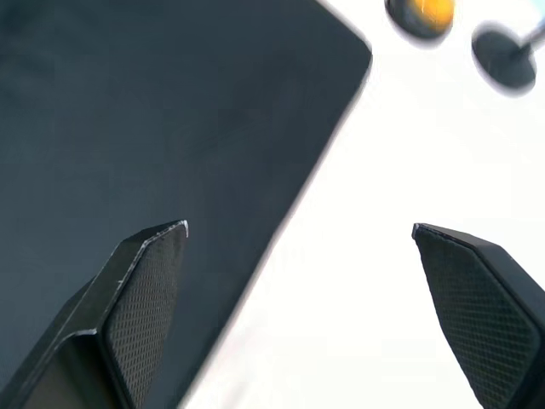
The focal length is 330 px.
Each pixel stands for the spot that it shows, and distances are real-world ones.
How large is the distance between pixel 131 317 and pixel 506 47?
1.735ft

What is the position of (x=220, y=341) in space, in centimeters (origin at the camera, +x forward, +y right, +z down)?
(20.3, -3.1, 8.4)

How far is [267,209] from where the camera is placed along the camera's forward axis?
9.42 inches

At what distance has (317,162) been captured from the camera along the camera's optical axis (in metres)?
0.267

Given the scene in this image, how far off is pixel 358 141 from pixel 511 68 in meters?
0.280

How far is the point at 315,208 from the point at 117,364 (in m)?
0.205

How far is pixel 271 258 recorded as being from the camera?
0.754ft

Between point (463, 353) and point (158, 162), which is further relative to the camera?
point (158, 162)

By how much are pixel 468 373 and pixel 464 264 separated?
25 millimetres

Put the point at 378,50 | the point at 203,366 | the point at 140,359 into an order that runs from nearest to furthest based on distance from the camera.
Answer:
the point at 140,359 < the point at 203,366 < the point at 378,50

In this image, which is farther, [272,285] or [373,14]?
[373,14]

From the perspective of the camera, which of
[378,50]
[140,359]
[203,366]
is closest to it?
[140,359]

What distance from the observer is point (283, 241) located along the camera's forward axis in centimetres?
23.7

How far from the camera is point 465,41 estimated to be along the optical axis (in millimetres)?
397

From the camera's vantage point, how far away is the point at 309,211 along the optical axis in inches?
9.89

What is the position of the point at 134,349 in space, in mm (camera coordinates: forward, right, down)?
(66, -27, 30)

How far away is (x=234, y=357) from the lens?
0.203 m

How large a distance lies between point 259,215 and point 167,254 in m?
0.149

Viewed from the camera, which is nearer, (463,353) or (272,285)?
(463,353)

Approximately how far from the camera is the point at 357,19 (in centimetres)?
34.0

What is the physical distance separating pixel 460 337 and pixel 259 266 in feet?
0.510

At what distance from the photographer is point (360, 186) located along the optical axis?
275 millimetres

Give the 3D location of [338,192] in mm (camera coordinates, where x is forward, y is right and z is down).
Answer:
(265, 53, -8)
